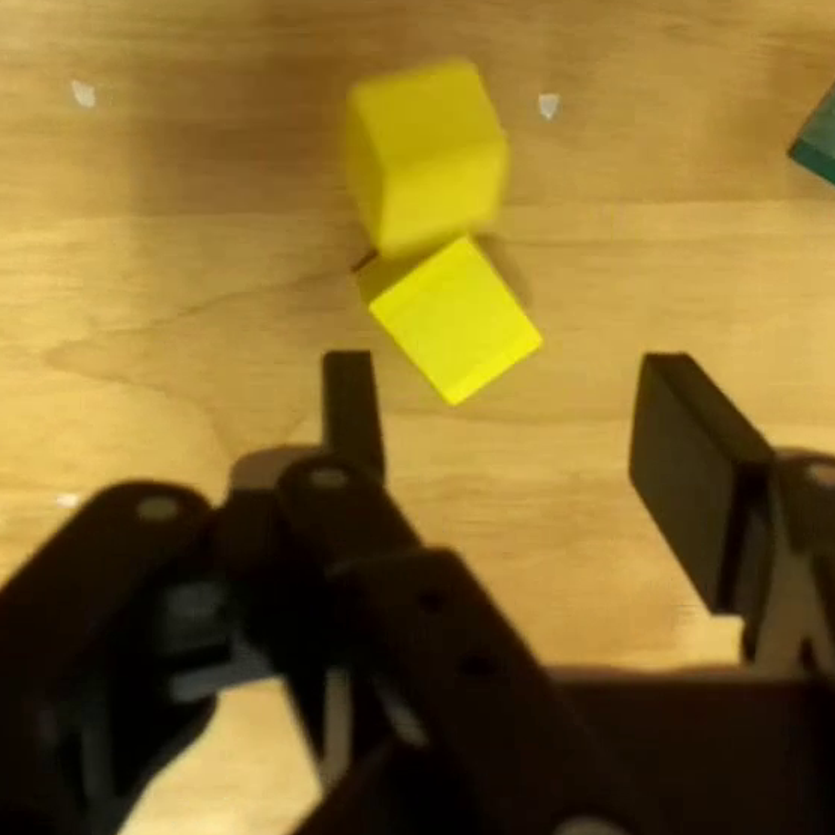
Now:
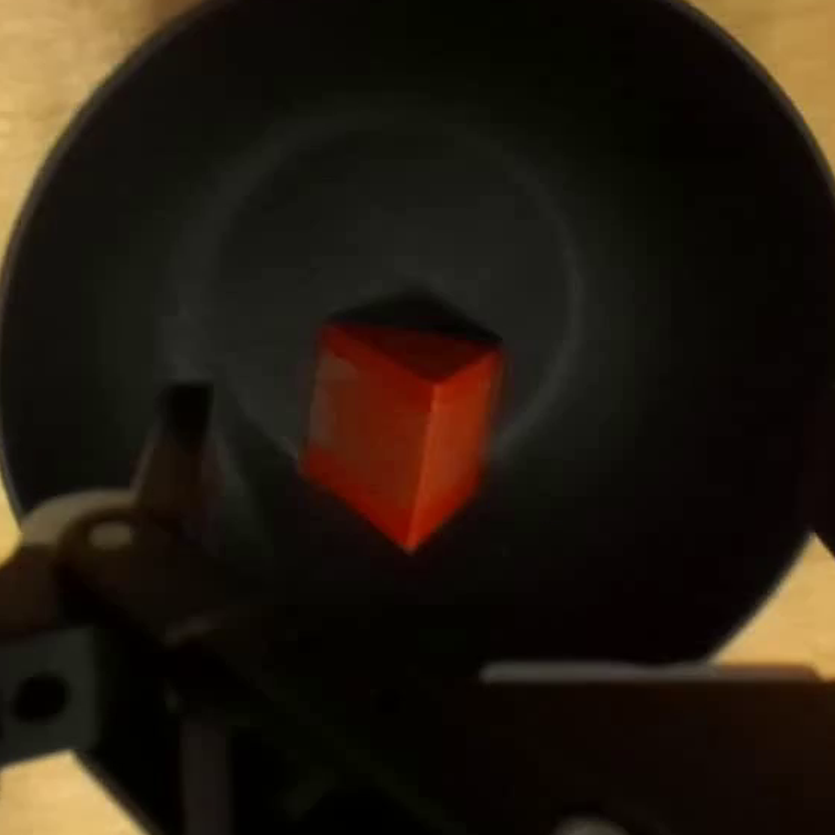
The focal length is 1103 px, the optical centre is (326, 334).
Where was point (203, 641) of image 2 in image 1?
on the gripper
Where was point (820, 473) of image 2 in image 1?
on the gripper
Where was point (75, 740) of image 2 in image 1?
on the gripper
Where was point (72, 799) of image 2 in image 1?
out of view
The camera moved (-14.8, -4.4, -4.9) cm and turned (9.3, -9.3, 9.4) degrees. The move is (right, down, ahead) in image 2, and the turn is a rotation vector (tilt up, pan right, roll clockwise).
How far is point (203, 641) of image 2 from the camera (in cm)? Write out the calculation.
Match in image 1: it moves with the camera, so can't triangulate
Depth ~ 9.0 cm
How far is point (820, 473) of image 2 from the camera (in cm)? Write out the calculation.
Match in image 1: it moves with the camera, so can't triangulate
Depth ~ 15.9 cm
